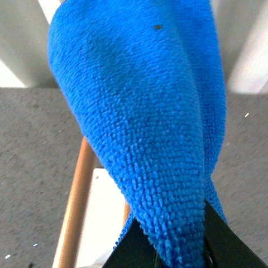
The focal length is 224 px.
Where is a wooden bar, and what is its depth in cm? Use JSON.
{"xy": [76, 206], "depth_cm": 15.6}
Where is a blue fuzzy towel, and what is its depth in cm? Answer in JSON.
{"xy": [143, 111], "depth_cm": 7.5}
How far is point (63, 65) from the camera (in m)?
0.09
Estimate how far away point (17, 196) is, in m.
0.31
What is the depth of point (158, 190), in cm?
6.4
